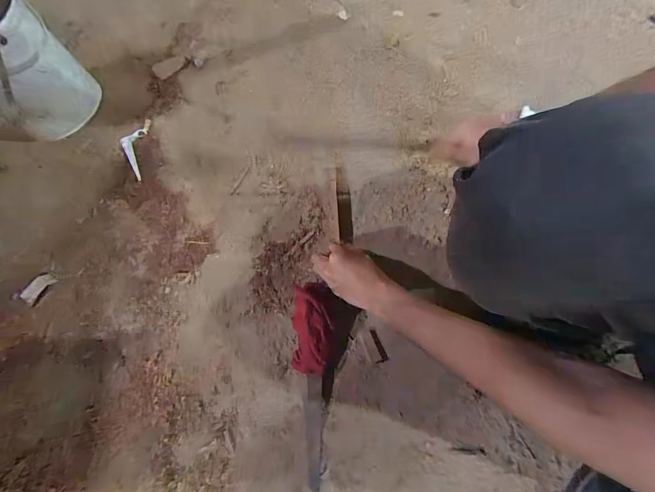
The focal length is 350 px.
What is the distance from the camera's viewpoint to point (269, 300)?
55.5 cm

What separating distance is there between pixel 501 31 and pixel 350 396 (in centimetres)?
77.5

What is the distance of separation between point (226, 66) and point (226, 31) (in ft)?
0.299

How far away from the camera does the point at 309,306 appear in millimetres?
482

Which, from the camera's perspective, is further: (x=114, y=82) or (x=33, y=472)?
(x=114, y=82)

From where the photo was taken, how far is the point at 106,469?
481mm

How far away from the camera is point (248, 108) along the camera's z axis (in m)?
0.701

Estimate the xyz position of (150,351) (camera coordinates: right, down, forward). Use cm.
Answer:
(-27.1, 16.0, 53.7)

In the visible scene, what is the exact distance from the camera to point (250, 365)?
0.529m

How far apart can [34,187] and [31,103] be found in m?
0.149

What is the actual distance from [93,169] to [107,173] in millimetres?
36

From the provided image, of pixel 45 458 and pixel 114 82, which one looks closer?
pixel 45 458

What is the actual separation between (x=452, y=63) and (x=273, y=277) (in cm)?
56.0

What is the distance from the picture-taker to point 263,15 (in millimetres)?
760

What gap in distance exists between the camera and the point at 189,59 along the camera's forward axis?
0.720 m

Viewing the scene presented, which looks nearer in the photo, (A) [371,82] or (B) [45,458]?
(B) [45,458]

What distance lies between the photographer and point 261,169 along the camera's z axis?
25.40 inches

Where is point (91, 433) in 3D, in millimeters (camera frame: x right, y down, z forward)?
(-335, 267, 500)

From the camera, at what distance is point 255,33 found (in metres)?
0.756

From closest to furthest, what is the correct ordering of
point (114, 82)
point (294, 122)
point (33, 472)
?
point (33, 472), point (294, 122), point (114, 82)

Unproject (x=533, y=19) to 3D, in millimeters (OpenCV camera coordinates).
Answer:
(433, -474, 738)

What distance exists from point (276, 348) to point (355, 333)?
0.121 metres

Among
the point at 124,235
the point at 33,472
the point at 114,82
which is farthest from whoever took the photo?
the point at 114,82
